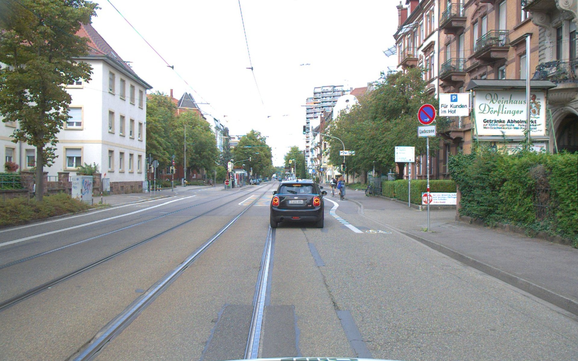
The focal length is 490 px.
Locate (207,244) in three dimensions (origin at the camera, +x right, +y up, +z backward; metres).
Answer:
(-2.04, -1.51, -11.49)

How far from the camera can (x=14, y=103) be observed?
19.2 meters

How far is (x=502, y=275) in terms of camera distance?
824 cm

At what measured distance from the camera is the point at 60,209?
1969 centimetres

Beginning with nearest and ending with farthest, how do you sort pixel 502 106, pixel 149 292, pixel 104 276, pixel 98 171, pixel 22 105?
1. pixel 149 292
2. pixel 104 276
3. pixel 502 106
4. pixel 22 105
5. pixel 98 171

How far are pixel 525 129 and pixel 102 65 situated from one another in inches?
1228

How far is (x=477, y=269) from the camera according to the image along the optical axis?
9063mm

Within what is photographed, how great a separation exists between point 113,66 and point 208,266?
34.6 m

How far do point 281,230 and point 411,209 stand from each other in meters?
10.8

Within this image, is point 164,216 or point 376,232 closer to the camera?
point 376,232

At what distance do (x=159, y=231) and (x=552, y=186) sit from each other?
1055 centimetres

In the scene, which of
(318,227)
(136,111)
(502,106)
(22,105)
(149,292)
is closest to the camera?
(149,292)

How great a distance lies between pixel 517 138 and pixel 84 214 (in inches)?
696

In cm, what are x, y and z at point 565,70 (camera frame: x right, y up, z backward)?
(1119, 421, -1999)

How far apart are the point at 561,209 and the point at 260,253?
23.0 ft

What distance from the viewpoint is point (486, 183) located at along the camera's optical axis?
47.6 feet

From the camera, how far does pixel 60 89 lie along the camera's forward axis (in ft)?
67.7

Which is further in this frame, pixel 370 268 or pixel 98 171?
pixel 98 171

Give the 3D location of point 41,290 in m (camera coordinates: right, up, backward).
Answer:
(-3.48, -1.48, -6.70)

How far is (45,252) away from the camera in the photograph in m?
10.3

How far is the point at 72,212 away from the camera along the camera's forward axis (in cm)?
2070

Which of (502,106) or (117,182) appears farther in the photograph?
(117,182)

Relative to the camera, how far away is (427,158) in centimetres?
4115
